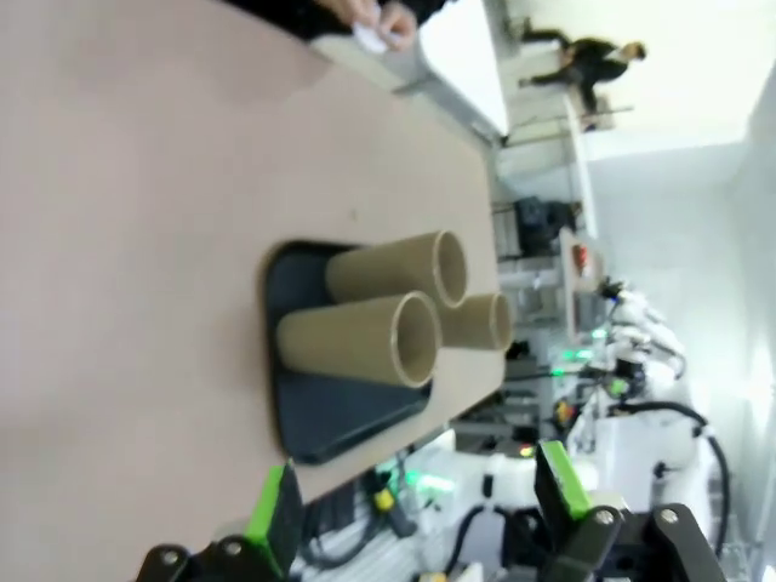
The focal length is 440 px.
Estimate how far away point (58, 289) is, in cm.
27.2
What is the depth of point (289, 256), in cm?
49.0
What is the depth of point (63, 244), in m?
0.276
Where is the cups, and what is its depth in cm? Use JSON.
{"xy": [365, 341], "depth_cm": 38.1}
